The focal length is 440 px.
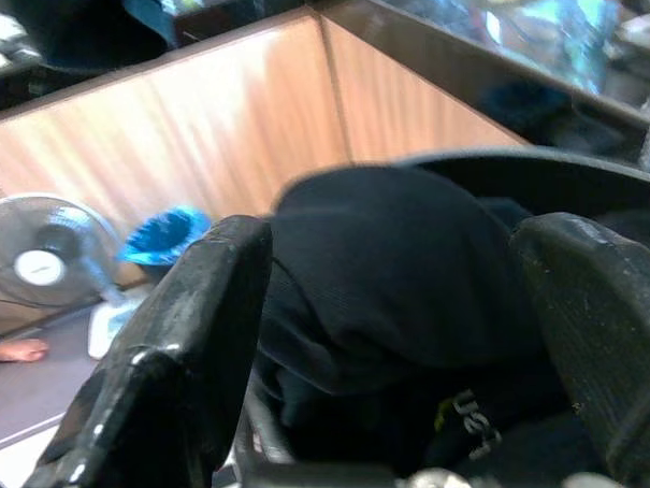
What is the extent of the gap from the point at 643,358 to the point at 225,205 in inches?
54.29

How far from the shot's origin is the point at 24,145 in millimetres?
1119

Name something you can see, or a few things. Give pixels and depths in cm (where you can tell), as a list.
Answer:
- fan (42,260)
- clothes (385,281): 15.6 cm

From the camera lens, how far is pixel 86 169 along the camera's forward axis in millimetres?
1197

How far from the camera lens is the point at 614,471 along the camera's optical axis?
6.7cm

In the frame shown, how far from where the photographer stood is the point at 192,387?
0.198ft

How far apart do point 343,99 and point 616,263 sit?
1136mm

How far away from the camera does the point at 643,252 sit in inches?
2.70

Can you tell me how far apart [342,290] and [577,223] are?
8.2 cm

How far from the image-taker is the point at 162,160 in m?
1.241

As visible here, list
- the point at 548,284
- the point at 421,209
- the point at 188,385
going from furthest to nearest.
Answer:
the point at 421,209, the point at 548,284, the point at 188,385

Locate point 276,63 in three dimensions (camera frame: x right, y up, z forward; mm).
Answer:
(-127, 476, 1150)

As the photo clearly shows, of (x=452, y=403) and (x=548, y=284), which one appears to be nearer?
(x=548, y=284)

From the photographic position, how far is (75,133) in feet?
3.718

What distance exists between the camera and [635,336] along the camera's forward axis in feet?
0.202

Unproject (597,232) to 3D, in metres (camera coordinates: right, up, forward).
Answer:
(0.049, 0.002, 0.076)

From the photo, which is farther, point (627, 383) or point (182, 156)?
point (182, 156)

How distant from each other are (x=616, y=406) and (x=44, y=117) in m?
1.310
